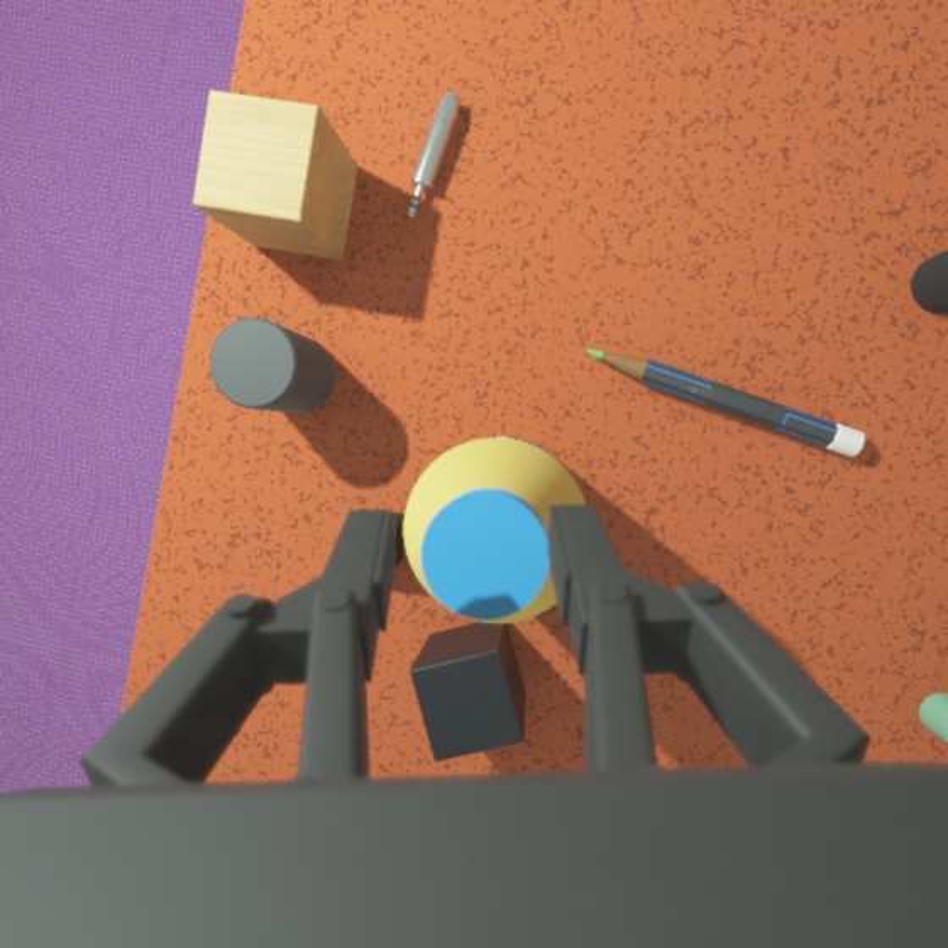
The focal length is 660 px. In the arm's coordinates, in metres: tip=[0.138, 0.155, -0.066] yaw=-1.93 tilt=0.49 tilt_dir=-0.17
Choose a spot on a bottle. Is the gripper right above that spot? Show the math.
Bottle: at (488, 529)
Where the gripper would land: (477, 522)
Error right in the picture ≈ 0.003 m
Error up in the picture ≈ -0.001 m
Picture right, in the arm's axes = (cos(yaw), sin(yaw)) = (cos(-1.93), sin(-1.93)) = (-0.352, -0.936)
Picture up, in the arm's axes = (-sin(yaw), cos(yaw)) = (0.936, -0.352)
Move = error right × picture right + error up × picture up = 0.003 × (-0.352, -0.936) + (-0.001) × (0.936, -0.352) = (-0.002, -0.002) m
New position = tip + move = (0.138, 0.155) + (-0.002, -0.002) = (0.136, 0.153) m
Distance to move = √((-0.002)² + (-0.002)²) = 0.003 m
Lined up (within 0.02 m)? 0.003 < 0.02, so yes
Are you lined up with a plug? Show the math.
Plug: at (434, 148)
Where the gripper would land: (477, 522)
Error right in the picture ≈ -0.026 m
Error up in the picture ≈ 0.141 m
Picture right, in the arm's axes = (cos(yaw), sin(yaw)) = (cos(-1.93), sin(-1.93)) = (-0.352, -0.936)
Picture up, in the arm's axes = (-sin(yaw), cos(yaw)) = (0.936, -0.352)
Move = error right × picture right + error up × picture up = -0.026 × (-0.352, -0.936) + 0.141 × (0.936, -0.352) = (0.141, -0.025) m
New position = tip + move = (0.138, 0.155) + (0.141, -0.025) = (0.279, 0.130) m
Distance to move = √(0.141² + (-0.025)²) = 0.143 m
Lined up (within 0.02 m)? 0.143 ≥ 0.02, so no
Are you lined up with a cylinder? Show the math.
Cylinder: at (271, 368)
Where the gripper would land: (477, 522)
Error right in the picture ≈ -0.083 m
Error up in the picture ≈ 0.048 m
Picture right, in the arm's axes = (cos(yaw), sin(yaw)) = (cos(-1.93), sin(-1.93)) = (-0.352, -0.936)
Picture up, in the arm's axes = (-sin(yaw), cos(yaw)) = (0.936, -0.352)
Move = error right × picture right + error up × picture up = -0.083 × (-0.352, -0.936) + 0.048 × (0.936, -0.352) = (0.074, 0.061) m
New position = tip + move = (0.138, 0.155) + (0.074, 0.061) = (0.212, 0.216) m
Distance to move = √(0.074² + 0.061²) = 0.096 m
Lined up (within 0.02 m)? 0.096 ≥ 0.02, so no
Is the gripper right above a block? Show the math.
Block: at (469, 689)
Where the gripper would land: (477, 522)
Error right in the picture ≈ -0.013 m
Error up in the picture ≈ -0.073 m
Picture right, in the arm's axes = (cos(yaw), sin(yaw)) = (cos(-1.93), sin(-1.93)) = (-0.352, -0.936)
Picture up, in the arm's axes = (-sin(yaw), cos(yaw)) = (0.936, -0.352)
Move = error right × picture right + error up × picture up = -0.013 × (-0.352, -0.936) + (-0.073) × (0.936, -0.352) = (-0.064, 0.038) m
New position = tip + move = (0.138, 0.155) + (-0.064, 0.038) = (0.074, 0.193) m
Distance to move = √((-0.064)² + 0.038²) = 0.074 m
Lined up (within 0.02 m)? 0.074 ≥ 0.02, so no
